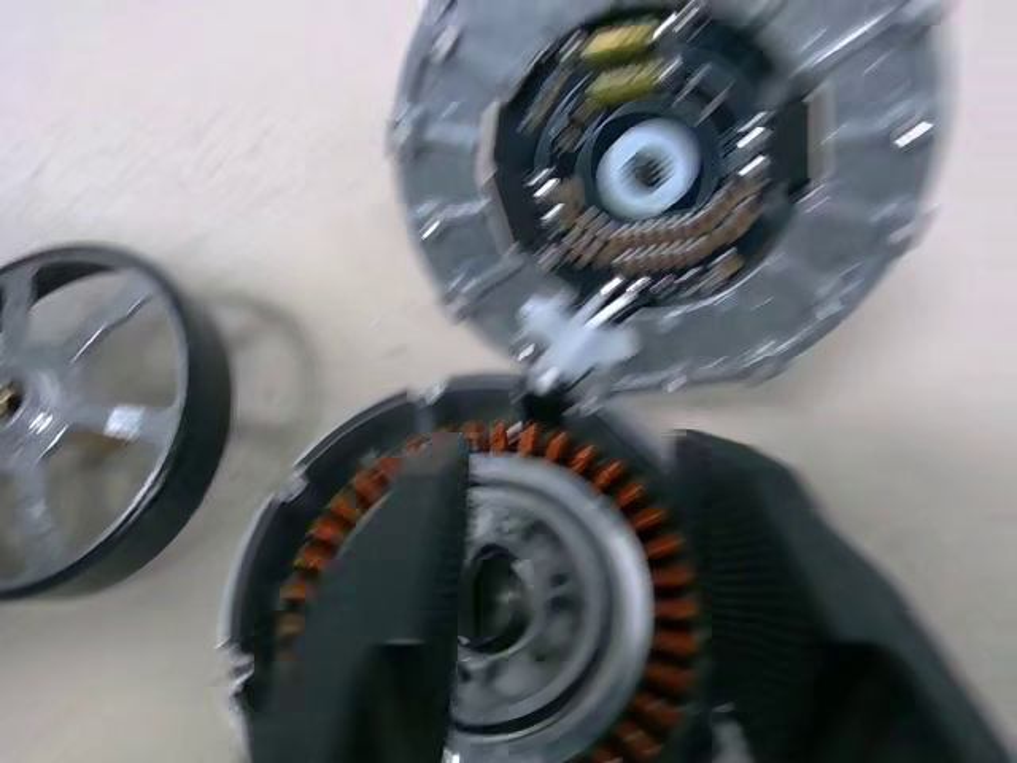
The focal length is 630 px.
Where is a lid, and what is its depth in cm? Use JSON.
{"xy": [658, 191], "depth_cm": 11.6}
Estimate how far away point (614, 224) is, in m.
0.120
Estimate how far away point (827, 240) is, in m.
0.110
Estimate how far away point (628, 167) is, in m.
0.115
